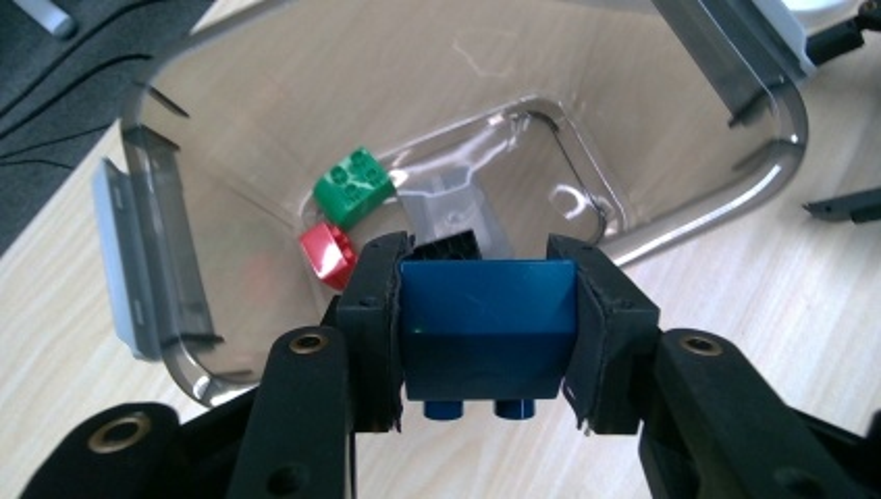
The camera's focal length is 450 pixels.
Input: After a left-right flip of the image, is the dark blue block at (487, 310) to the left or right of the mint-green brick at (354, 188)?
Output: left
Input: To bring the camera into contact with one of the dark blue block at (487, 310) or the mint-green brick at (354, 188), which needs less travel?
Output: the dark blue block
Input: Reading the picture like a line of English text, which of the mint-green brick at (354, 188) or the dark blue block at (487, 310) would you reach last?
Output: the dark blue block
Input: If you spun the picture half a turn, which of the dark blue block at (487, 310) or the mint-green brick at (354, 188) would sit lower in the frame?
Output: the mint-green brick
